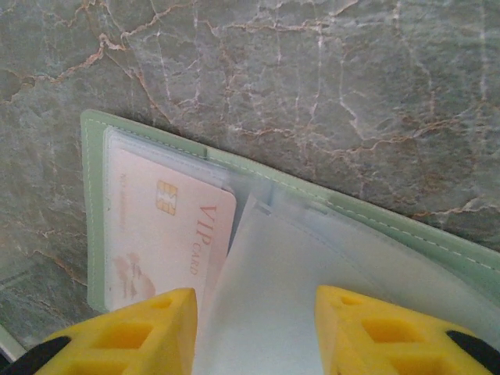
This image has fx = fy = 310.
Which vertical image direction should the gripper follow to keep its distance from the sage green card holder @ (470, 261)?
down

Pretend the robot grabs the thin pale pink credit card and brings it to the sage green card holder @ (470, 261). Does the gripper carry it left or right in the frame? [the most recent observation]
right

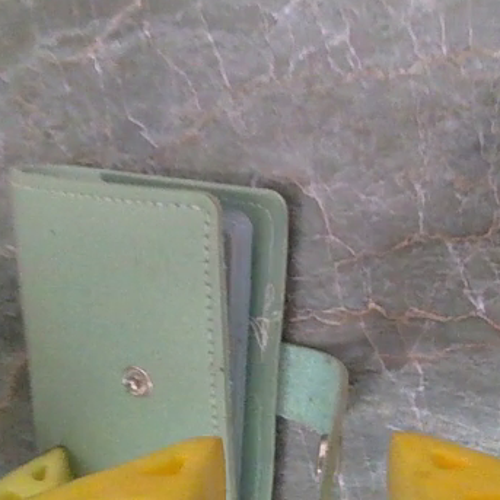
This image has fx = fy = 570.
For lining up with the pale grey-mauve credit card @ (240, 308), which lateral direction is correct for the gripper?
left

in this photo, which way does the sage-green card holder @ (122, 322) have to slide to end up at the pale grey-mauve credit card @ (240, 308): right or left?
right

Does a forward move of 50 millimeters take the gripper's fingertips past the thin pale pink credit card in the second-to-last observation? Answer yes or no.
yes

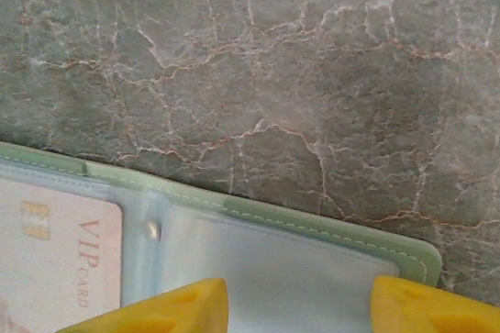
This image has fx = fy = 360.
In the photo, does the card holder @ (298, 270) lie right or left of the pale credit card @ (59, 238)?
right

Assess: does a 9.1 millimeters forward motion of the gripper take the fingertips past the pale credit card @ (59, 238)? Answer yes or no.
no

